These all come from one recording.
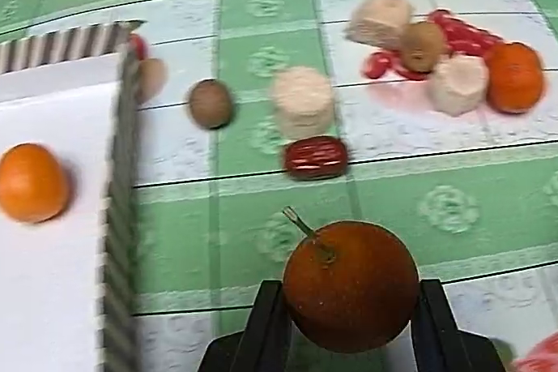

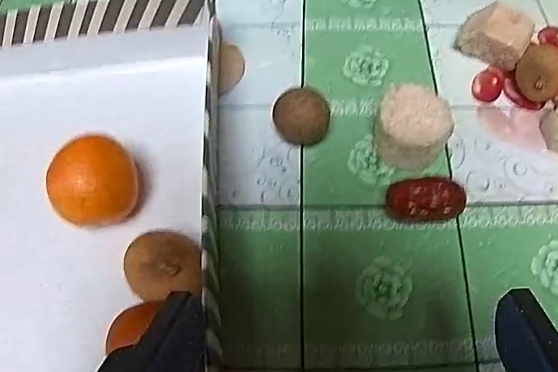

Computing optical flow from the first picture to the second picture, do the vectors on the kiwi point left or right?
right
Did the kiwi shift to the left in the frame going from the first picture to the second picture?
no
